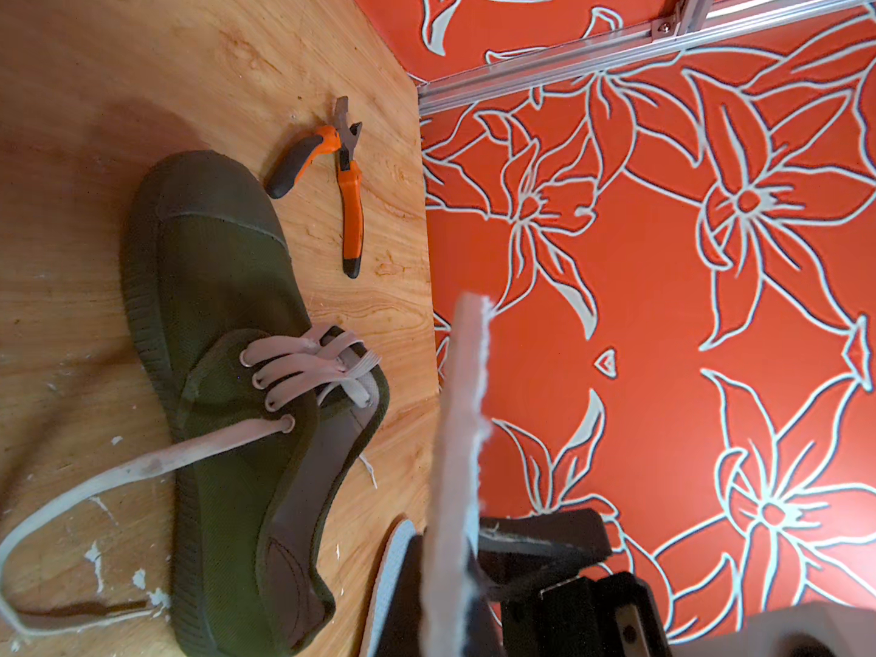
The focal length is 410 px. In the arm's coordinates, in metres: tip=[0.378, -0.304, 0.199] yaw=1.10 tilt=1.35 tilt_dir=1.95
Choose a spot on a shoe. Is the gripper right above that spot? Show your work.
Shoe: pixel (271, 389)
Going straight down, the gripper lands at: (6, 532)
Gap right in the picture: about 0.054 m
Gap up in the picture: about 0.053 m
Picture right, in the arm's axes = (cos(yaw), sin(yaw)) = (cos(1.10), sin(1.10)) = (0.454, 0.891)
Picture up, in the arm's axes = (-sin(yaw), cos(yaw)) = (-0.891, 0.454)
Move = gap right * picture right + gap up * picture up = 0.054 * (0.454, 0.891) + 0.053 * (-0.891, 0.454) = (-0.023, 0.072) m
New position = tip + move = (0.378, -0.304) + (-0.023, 0.072) = (0.355, -0.232) m
Distance to move = sqrt((-0.023)^2 + 0.072^2) = 0.076 m
Lined up (within 0.02 m)? 0.076 >= 0.02, so no
